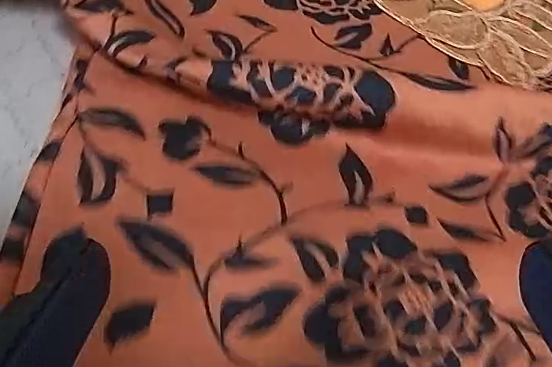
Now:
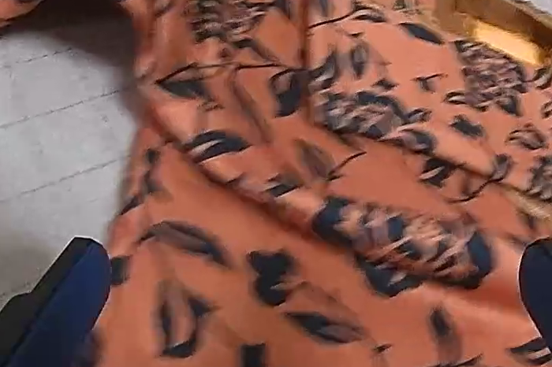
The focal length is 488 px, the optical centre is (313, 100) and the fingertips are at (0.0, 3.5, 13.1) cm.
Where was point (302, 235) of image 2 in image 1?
[211, 103]
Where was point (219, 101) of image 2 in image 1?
[130, 10]
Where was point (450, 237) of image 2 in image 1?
[342, 79]
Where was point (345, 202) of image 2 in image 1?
[232, 63]
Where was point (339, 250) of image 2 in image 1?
[244, 111]
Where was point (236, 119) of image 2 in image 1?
[148, 22]
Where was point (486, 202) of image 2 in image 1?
[410, 57]
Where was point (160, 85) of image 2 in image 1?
[78, 7]
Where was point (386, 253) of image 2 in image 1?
[280, 102]
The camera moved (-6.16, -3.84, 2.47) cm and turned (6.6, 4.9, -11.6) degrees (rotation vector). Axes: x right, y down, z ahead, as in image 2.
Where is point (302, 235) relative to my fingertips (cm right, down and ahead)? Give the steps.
Match in image 1: (211, 103)
Lens distortion: small
With the camera's turn undone = (211, 103) rotated by (-6.6, -4.9, 11.6) degrees = (162, 134)
Shift in x = 162 − 302 = -140 px
Pixels from centre = 162 − 313 = -151 px
Depth = (focal length × move right − pixels from centre × move ahead) / shift = (488 × (-6.16) − (-151) × 2.47) / (-140) = (-3006.08 − (-372.97)) / (-140) = -2633.11 / (-140) = 18.8 cm
Right of the camera = (x − centre x) × depth / focal length = (302 − 313) × 18.8 / 488 = -0.4 cm
Down from the camera = (y − centre y) × depth / focal length = (235 − 100) × 18.8 / 488 = 5.2 cm
Offset = (right, down, depth) − fingertips = (-0.4, 5.2, 18.8) − (0.0, 3.5, 13.1) = (-0.4, 1.7, 5.7) cm
Is that point where the fingertips would close? no
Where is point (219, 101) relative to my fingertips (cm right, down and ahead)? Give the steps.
Match in image 1: (130, 10)
Lens distortion: too large to triangulate
Depth by eye ≈ 20.0 cm
Right of the camera = (x − centre x) × depth / focal length = (219 − 313) × 20.0 / 488 = -3.9 cm
Down from the camera = (y − centre y) × depth / focal length = (101 − 100) × 20.0 / 488 = 0.0 cm
Offset = (right, down, depth) − fingertips = (-3.9, 0.0, 20.0) − (0.0, 3.5, 13.1) = (-3.9, -3.5, 6.9) cm
Is that point where the fingertips would close? no
